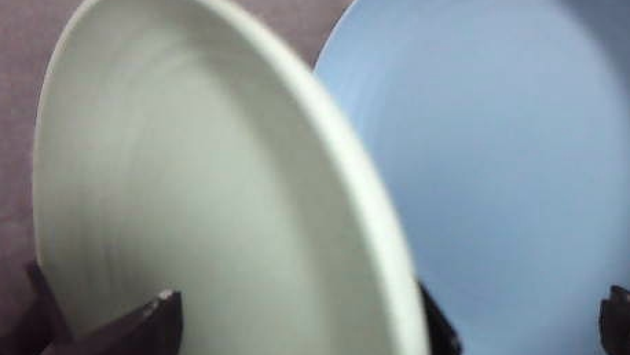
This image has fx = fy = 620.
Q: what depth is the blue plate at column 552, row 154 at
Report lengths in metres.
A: 0.263 m
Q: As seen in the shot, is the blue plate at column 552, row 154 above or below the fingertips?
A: above
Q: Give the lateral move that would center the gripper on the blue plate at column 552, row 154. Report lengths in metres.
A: 0.066 m right
